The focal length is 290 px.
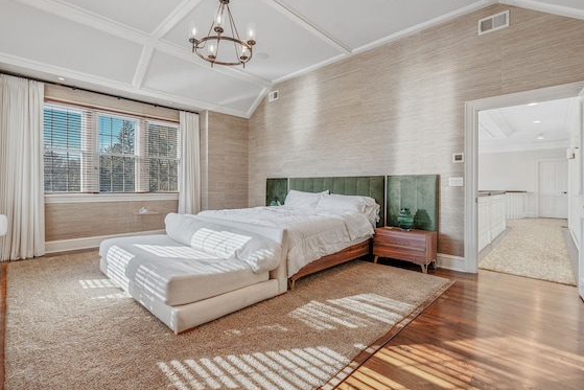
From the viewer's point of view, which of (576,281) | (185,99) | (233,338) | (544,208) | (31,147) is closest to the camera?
(233,338)

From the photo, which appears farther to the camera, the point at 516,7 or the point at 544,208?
the point at 544,208

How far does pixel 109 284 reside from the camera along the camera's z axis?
3.15 meters

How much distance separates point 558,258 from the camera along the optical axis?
14.5 feet

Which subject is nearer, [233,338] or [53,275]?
[233,338]

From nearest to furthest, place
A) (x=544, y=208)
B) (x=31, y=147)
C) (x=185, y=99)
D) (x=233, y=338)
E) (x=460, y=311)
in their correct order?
(x=233, y=338)
(x=460, y=311)
(x=31, y=147)
(x=185, y=99)
(x=544, y=208)

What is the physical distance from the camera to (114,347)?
1.95 meters

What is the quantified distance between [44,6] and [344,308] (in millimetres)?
4716

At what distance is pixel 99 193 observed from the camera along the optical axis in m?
4.98

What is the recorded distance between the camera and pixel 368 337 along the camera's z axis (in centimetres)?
216

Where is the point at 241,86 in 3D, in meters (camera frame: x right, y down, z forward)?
(-1.03, -2.23, 5.86)

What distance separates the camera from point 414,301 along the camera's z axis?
111 inches

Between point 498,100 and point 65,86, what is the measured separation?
246 inches

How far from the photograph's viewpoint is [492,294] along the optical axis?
306 cm

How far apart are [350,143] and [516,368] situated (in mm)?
3681

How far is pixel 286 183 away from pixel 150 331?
13.2 feet

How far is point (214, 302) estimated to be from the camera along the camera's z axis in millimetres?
2319

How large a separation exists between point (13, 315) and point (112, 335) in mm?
1038

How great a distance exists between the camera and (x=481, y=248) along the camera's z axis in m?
4.87

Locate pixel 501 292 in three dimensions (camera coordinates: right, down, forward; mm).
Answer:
(2169, 1000, 3116)

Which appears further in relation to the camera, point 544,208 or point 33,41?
point 544,208

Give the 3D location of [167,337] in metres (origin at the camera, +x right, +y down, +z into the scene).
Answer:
(-0.90, 1.02, 2.10)

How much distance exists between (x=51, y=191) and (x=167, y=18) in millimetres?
3261
